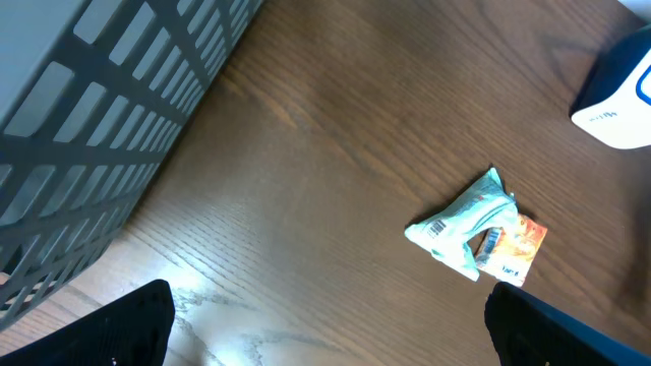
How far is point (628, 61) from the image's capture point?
35.6 cm

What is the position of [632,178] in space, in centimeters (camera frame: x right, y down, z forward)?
(39.0, -0.7, 41.8)

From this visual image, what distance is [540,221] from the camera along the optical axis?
15.66 inches

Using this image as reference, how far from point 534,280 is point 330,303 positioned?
25.2 centimetres

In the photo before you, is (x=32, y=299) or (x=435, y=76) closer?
(x=32, y=299)

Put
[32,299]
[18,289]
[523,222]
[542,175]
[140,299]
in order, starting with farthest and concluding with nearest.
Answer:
[542,175]
[523,222]
[32,299]
[18,289]
[140,299]

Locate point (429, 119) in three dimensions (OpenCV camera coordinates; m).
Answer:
(0.115, -0.073, 0.373)

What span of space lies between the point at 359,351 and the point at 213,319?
0.162m

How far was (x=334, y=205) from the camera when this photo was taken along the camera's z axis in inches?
14.04

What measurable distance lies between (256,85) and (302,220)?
14.8cm

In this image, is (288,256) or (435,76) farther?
(435,76)

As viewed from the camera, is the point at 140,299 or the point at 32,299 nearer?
the point at 140,299

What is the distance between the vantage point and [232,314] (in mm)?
340

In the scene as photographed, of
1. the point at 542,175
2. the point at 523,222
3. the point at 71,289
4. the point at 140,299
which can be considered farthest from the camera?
the point at 542,175

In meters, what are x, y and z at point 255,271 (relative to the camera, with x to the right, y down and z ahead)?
(-0.075, 0.092, 0.344)

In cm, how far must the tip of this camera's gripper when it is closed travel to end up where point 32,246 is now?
15.6

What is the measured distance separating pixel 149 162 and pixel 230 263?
0.436 feet

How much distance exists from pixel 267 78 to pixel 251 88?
19mm

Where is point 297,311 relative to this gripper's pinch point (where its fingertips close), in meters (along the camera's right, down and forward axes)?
(-0.031, 0.103, 0.256)

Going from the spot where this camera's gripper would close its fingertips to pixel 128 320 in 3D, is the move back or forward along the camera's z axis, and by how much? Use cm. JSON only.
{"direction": "back", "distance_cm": 1.8}

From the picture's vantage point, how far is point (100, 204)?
216 millimetres

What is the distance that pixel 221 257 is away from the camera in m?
0.338

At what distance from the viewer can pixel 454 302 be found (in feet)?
1.249

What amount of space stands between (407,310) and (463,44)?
1.021ft

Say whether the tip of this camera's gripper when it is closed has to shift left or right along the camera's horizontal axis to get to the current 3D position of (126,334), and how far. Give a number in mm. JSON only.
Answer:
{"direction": "left", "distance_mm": 46}

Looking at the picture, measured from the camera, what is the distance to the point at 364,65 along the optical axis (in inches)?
14.15

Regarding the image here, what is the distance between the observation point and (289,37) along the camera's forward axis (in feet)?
1.135
